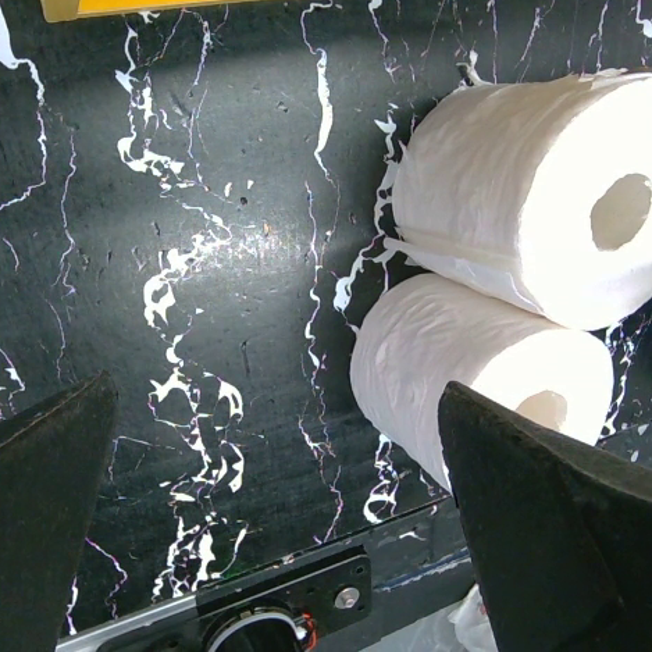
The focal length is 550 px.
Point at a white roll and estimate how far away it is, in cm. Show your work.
Pixel: (555, 196)
Opposite edges: (507, 301), (598, 75)
Span in pixels = √((598 − 507)² + (301 − 75)²) = 244 px
True span ≈ 9.9 cm
Depth = focal length × true span / span in pixels = 550 × 9.9 / 244 = 22.3 cm
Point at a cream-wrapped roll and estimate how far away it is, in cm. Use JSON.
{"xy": [434, 332], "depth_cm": 28.1}
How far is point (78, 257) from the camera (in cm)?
25.8
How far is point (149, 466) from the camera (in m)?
0.31
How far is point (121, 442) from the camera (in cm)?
30.0
